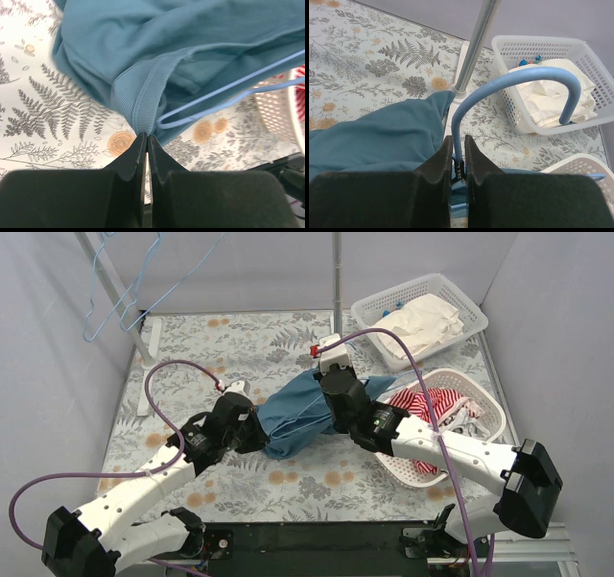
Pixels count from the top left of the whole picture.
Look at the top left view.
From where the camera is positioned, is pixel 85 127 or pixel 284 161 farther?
pixel 284 161

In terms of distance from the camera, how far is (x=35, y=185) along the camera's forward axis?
1.24 inches

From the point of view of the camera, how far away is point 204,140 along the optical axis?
0.334 meters

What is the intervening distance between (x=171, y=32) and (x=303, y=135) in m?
0.372

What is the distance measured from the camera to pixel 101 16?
0.654 feet

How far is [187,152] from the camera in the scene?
12.71 inches

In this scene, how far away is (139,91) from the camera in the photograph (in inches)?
6.03

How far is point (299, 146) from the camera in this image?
315mm

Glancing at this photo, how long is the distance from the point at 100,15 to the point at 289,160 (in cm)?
55.0

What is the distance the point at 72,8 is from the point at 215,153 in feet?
1.045

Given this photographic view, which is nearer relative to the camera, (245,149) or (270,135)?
(245,149)

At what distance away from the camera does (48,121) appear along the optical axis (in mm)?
220

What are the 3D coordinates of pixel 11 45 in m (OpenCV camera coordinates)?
(-0.142, -0.072, 0.191)

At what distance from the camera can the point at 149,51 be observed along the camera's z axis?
0.216m

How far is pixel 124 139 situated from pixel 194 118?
0.410 feet

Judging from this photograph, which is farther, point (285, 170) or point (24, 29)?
point (285, 170)

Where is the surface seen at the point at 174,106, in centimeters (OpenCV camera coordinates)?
(2.4, -0.9, 17.7)

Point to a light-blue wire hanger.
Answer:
(226, 104)
